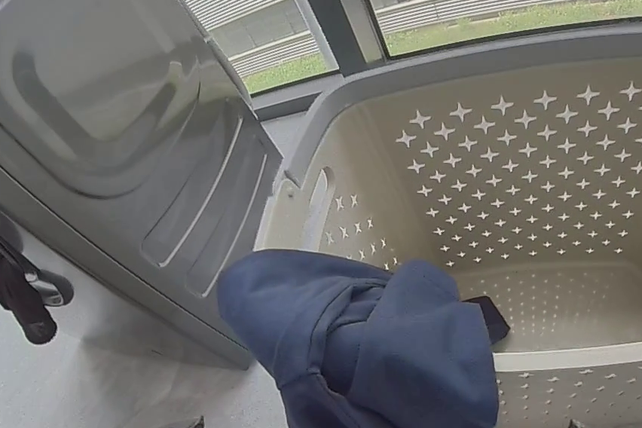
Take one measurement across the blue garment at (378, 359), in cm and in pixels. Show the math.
Actual size ≈ 12.0 cm
Edge pixels: (286, 407), (479, 309)
Size in the image = sqrt((479 - 286)^2 + (407 - 309)^2) = 216 px
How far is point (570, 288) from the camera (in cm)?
52.2
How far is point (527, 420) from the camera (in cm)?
33.3
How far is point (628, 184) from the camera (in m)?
0.391
